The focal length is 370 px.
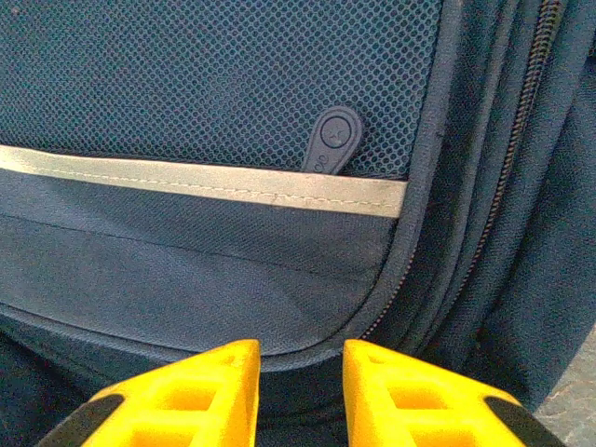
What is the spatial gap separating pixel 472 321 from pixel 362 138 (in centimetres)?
7.0

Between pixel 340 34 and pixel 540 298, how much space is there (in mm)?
93

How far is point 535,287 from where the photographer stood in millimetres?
106

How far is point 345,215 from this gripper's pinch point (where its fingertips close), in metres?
0.038

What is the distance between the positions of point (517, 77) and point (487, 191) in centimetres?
3.0

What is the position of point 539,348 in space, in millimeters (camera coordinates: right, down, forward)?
(71, 38, 107)

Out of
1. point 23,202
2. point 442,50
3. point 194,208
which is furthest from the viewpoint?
point 23,202

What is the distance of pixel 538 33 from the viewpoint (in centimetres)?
9.0

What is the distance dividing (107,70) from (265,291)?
0.270 ft

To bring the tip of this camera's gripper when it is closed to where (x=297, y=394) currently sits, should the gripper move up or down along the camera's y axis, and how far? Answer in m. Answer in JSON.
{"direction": "down", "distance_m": 0.028}

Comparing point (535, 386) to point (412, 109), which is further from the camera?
point (535, 386)

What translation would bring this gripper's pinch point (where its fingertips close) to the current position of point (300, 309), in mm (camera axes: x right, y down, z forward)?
(-1, -8, 18)

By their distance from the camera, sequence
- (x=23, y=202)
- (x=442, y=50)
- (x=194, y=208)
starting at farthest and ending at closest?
1. (x=23, y=202)
2. (x=194, y=208)
3. (x=442, y=50)

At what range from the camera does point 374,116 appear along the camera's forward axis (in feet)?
0.296

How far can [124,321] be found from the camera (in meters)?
0.131

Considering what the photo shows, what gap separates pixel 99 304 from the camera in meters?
0.132

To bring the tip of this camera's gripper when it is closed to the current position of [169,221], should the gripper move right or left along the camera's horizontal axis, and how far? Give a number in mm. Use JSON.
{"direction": "left", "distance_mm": 42}

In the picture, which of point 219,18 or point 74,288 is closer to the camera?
point 219,18

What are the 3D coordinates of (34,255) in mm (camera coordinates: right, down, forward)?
(-100, 13, 135)

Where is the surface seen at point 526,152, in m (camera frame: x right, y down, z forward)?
(0.062, -0.019, 0.100)

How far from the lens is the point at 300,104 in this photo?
0.314ft

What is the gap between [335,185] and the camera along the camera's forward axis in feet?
0.305

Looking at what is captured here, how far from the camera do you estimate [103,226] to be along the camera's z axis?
0.407ft

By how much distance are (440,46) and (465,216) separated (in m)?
0.045

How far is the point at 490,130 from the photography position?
0.322 ft

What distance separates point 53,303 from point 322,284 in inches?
4.19

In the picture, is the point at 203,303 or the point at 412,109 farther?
the point at 203,303
